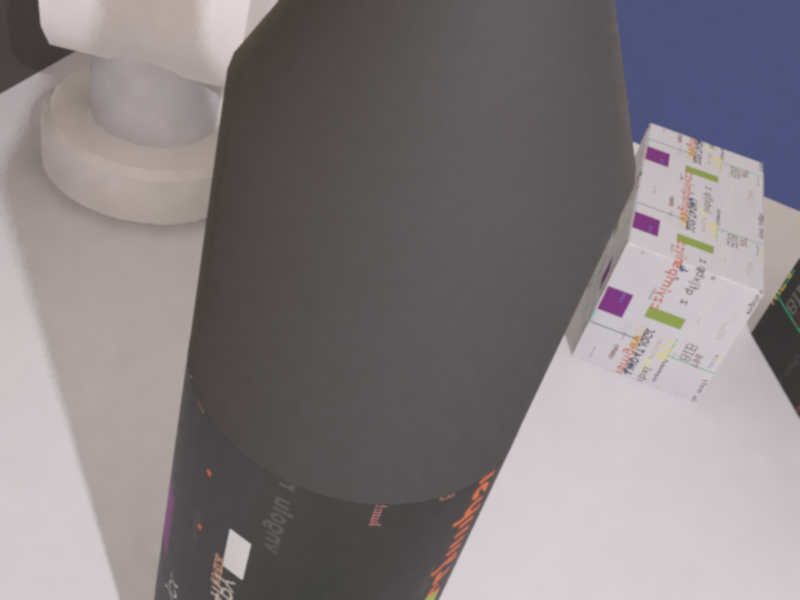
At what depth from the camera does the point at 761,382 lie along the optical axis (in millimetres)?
545

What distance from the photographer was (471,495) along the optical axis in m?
0.242

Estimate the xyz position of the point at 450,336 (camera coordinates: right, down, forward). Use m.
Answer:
(0.010, 0.007, 0.193)

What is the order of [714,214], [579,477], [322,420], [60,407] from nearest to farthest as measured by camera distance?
[322,420]
[60,407]
[579,477]
[714,214]

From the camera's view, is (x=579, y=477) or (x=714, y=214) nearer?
(x=579, y=477)

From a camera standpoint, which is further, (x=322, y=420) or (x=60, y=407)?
(x=60, y=407)

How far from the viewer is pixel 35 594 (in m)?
0.357

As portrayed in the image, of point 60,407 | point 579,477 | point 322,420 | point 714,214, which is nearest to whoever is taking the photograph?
point 322,420

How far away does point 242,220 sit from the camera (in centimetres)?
19.7

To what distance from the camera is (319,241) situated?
0.602 ft

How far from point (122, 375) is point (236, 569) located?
208 mm

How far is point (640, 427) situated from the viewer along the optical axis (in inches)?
19.53

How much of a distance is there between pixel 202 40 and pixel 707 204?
268 millimetres

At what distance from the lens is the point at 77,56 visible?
62.8cm

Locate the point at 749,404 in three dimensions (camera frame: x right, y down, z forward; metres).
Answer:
(0.186, 0.055, 0.529)

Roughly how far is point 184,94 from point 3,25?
13.4 centimetres

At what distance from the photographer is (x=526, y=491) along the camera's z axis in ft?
1.467

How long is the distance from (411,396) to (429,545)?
60 mm

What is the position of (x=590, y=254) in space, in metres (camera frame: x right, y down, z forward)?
(0.038, -0.009, 0.198)

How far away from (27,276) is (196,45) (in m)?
0.136

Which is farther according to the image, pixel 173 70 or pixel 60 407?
pixel 173 70

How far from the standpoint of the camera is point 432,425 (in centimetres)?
21.1

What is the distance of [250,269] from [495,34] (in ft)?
0.222
